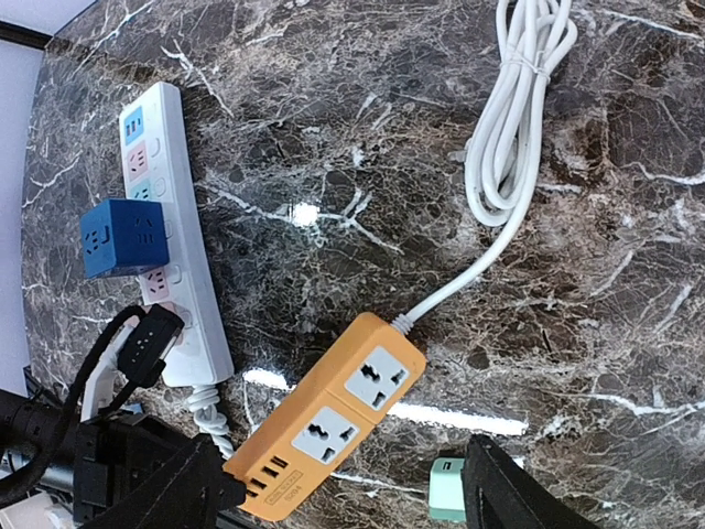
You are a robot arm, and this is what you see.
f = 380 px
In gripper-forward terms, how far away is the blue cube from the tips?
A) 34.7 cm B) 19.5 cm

B)

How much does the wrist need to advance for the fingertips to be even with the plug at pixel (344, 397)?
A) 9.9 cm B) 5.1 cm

A)

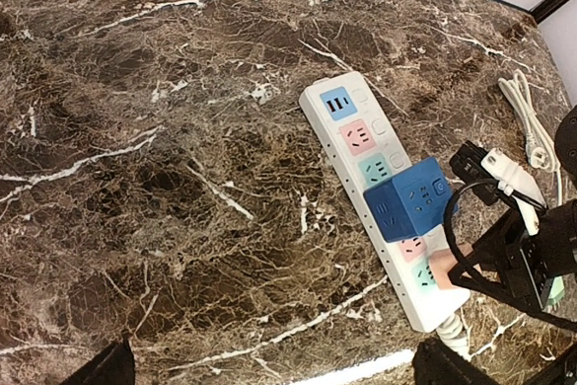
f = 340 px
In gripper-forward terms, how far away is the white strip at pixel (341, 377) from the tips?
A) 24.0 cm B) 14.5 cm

B)

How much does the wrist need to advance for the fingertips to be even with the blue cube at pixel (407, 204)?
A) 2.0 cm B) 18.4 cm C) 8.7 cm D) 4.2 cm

B)

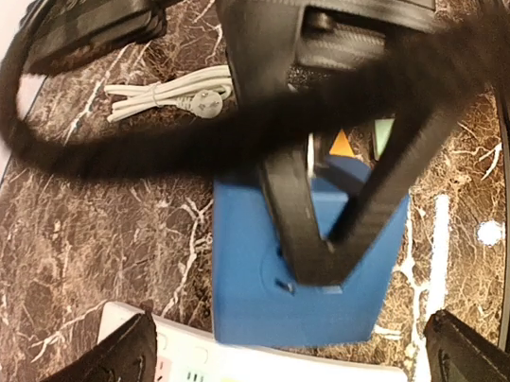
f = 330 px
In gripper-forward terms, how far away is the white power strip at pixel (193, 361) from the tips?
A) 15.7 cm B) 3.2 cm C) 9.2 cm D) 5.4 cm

C)

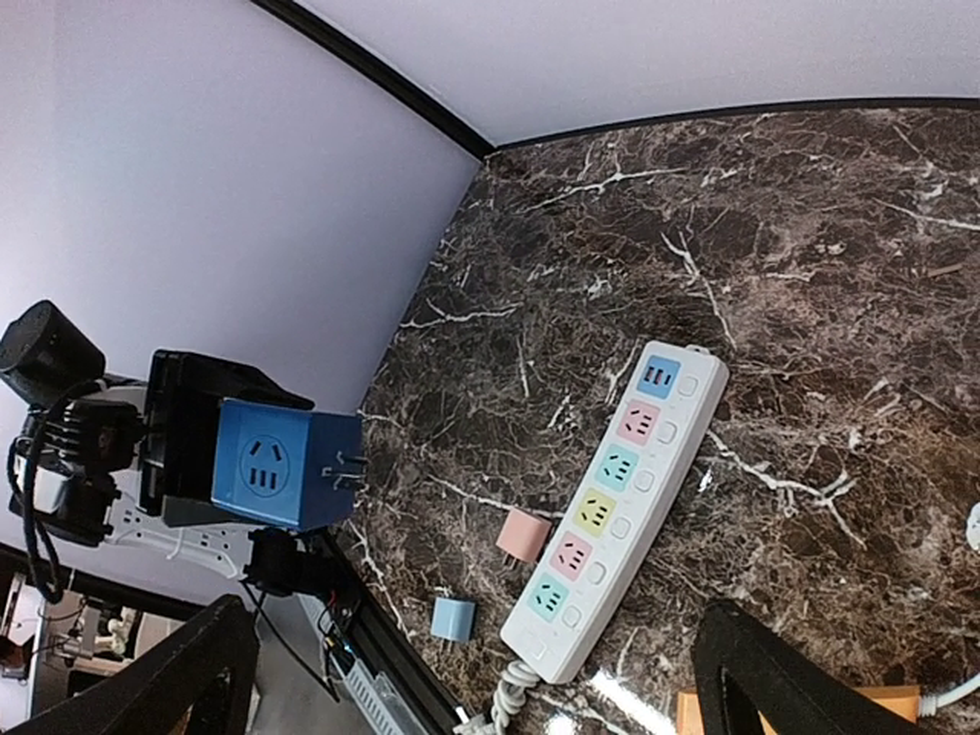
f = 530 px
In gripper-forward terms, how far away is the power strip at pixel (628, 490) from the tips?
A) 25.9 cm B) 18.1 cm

A)

